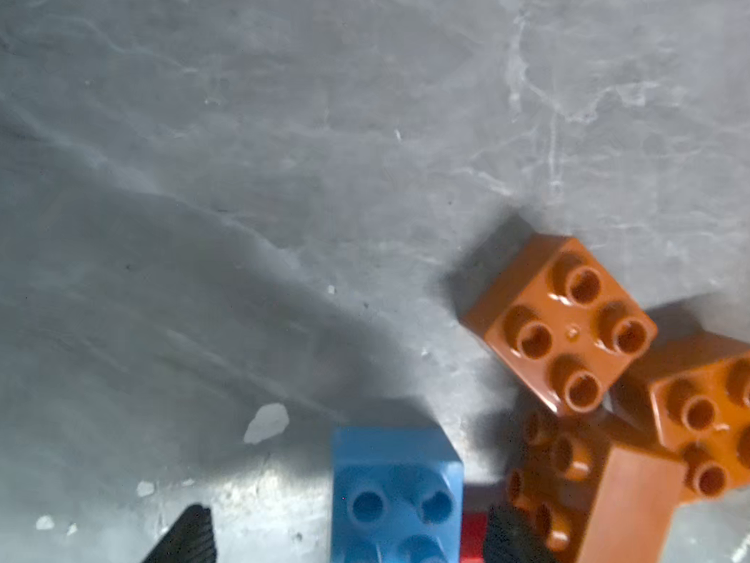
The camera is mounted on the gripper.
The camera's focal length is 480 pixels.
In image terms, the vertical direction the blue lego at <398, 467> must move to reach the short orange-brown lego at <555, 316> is up.
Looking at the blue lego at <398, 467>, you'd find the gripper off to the left in this shot.
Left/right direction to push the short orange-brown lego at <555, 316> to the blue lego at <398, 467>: left.
